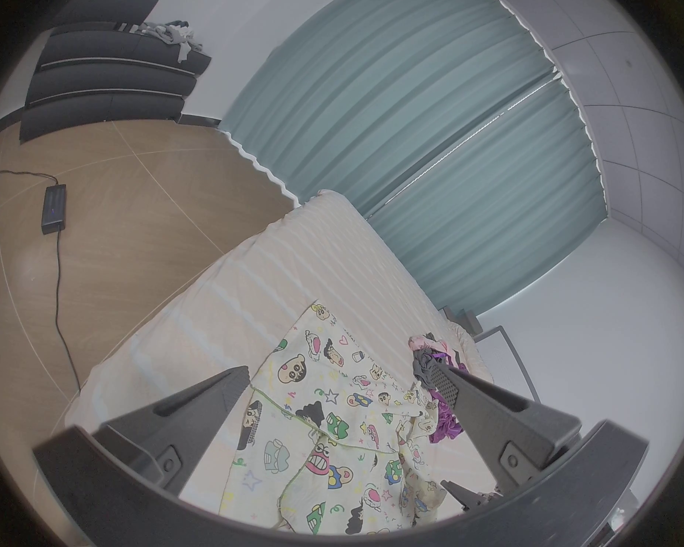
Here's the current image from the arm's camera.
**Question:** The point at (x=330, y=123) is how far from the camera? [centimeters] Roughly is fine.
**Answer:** The camera is 130 cm from the point at (x=330, y=123).

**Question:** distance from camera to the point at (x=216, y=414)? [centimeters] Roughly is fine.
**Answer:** About 6 cm from the camera.

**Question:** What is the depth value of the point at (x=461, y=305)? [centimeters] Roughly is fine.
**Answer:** Maybe 197 cm.

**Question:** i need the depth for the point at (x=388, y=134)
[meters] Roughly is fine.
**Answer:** I'd estimate 1.27 m.

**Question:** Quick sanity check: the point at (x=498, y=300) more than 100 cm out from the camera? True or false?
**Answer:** true

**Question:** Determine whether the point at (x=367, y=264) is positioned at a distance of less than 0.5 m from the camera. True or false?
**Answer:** false

